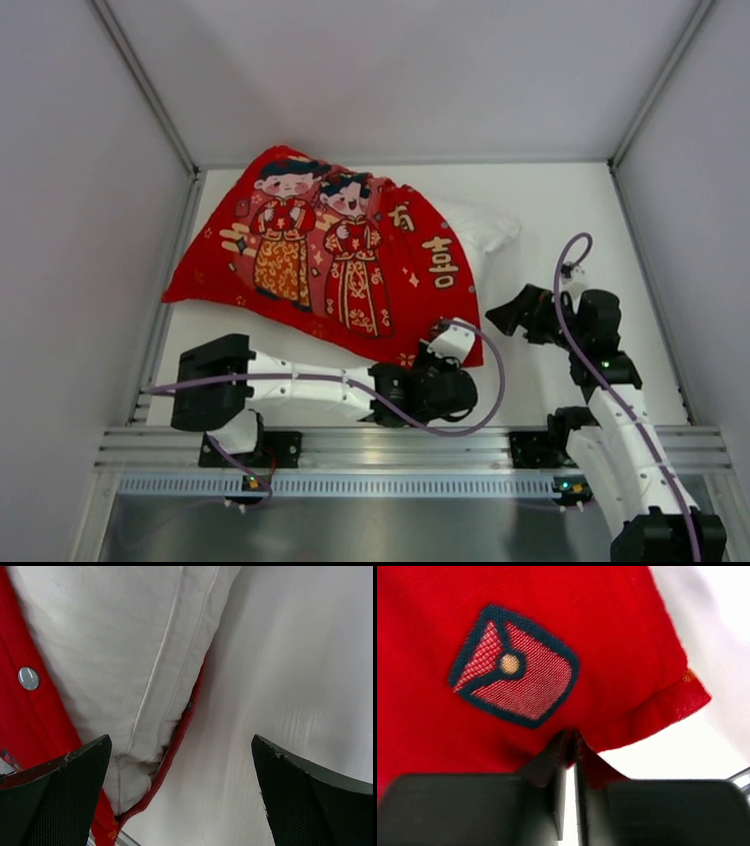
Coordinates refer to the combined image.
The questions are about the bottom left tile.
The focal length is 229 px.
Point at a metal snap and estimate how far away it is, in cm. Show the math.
Position in the image: (28, 679)
Edge pixels: (28, 667), (28, 690)
Span in pixels = 690 - 667 = 23 px
Physical span: about 1.4 cm
Distance from the camera = focal length * physical span / span in pixels = 229 * 1.4 / 23 = 13.9 cm
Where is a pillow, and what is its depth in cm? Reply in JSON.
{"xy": [146, 653], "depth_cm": 16.3}
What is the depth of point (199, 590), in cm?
16.9
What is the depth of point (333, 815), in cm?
6.8
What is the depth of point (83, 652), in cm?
14.4
